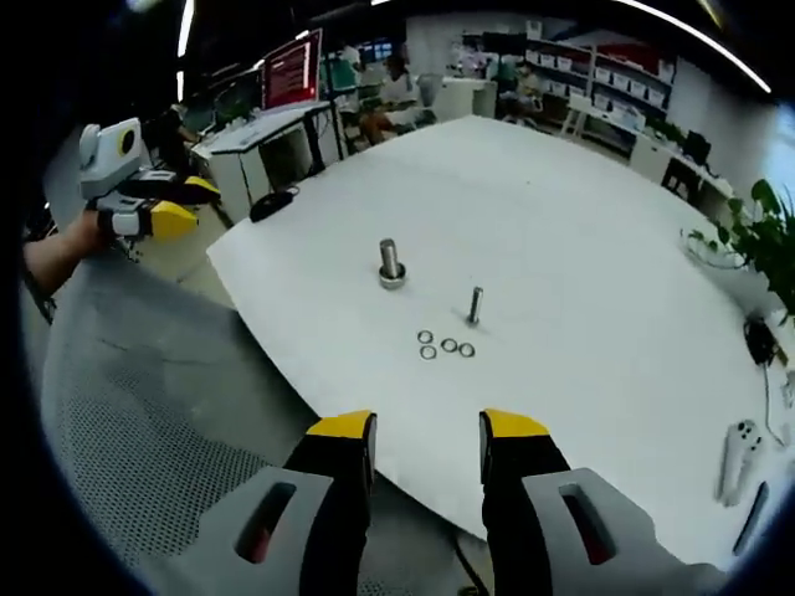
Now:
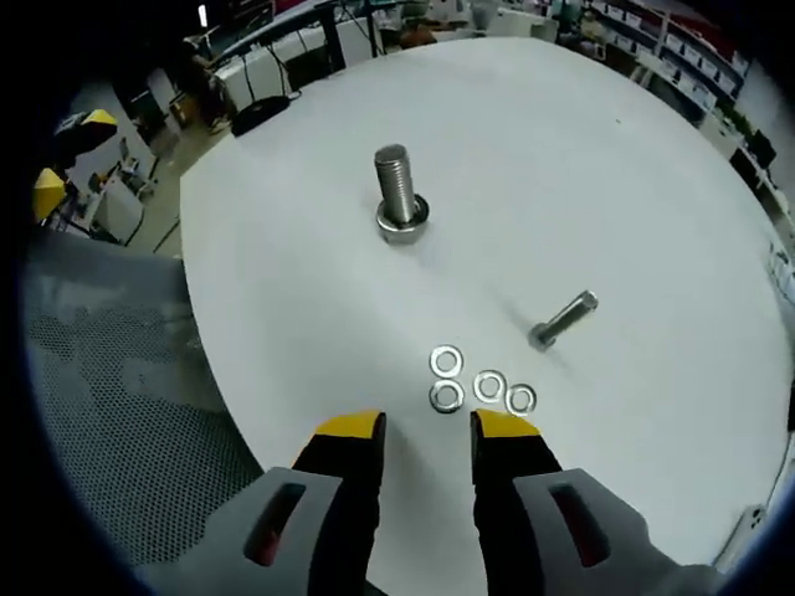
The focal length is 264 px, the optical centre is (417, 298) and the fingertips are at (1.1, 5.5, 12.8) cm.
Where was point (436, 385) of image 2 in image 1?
[422, 348]
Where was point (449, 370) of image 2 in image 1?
[427, 341]
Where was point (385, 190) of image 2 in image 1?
[385, 261]
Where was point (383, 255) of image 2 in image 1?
[385, 295]
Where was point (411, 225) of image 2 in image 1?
[398, 278]
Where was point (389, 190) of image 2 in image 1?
[386, 261]
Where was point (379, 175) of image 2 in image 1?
[382, 253]
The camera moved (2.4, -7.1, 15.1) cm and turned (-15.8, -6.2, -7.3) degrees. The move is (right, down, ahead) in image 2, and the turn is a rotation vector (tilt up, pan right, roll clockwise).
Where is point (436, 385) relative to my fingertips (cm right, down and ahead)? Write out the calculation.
In image 1: (422, 348)
Lens distortion: small
With the camera's turn undone = (422, 348) rotated by (15.8, 6.2, 7.3) degrees = (449, 277)
Parallax in y = 277 - 385 = -108 px
Pixels from centre = 277 - 298 = -21 px
Depth = (focal length * move down - pixels from centre * move ahead) / parallax = (264 * (-7.1) - (-21) * 15.1) / (-108) = (-1874.4 - (-317.1)) / (-108) = -1557.3 / (-108) = 14.4 cm
Right of the camera ≈ 1.1 cm
Down from the camera ≈ 4.9 cm
From the fingertips = (right, down, depth) - fingertips = (1.1, 4.9, 14.4) - (1.1, 5.5, 12.8) = (0.0, -0.6, 1.6) cm
Between the fingers? no
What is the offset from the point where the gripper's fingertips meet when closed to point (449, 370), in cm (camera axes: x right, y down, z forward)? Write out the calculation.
In image 1: (427, 341)
Lens distortion: small
With the camera's turn undone = (427, 341) rotated by (15.8, 6.2, 7.3) degrees = (455, 271)
Parallax in y = 271 - 370 = -99 px
Pixels from centre = 271 - 298 = -27 px
Depth = (focal length * move down - pixels from centre * move ahead) / parallax = (264 * (-7.1) - (-27) * 15.1) / (-99) = (-1874.4 - (-407.7)) / (-99) = -1466.7 / (-99) = 14.8 cm
Right of the camera = (x - centre x) * depth / focal length = (449 - 417) * 14.8 / 264 = 1.8 cm
Down from the camera = (y - centre y) * depth / focal length = (370 - 298) * 14.8 / 264 = 4.0 cm
From the fingertips = (right, down, depth) - fingertips = (1.8, 4.0, 14.8) - (1.1, 5.5, 12.8) = (0.7, -1.5, 2.0) cm
Between the fingers? no
